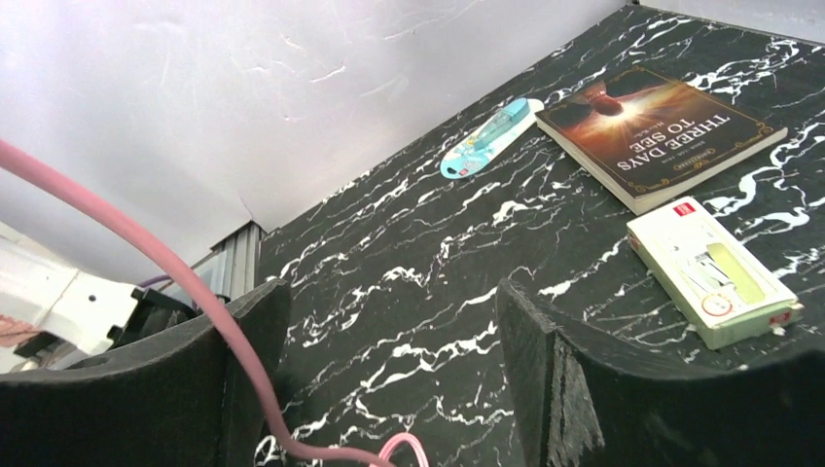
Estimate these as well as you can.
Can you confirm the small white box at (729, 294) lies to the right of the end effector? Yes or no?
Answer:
Yes
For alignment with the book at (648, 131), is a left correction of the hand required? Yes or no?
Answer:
No
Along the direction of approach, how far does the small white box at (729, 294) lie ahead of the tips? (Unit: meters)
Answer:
~0.065 m
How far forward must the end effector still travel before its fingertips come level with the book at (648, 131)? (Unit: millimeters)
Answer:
~282 mm
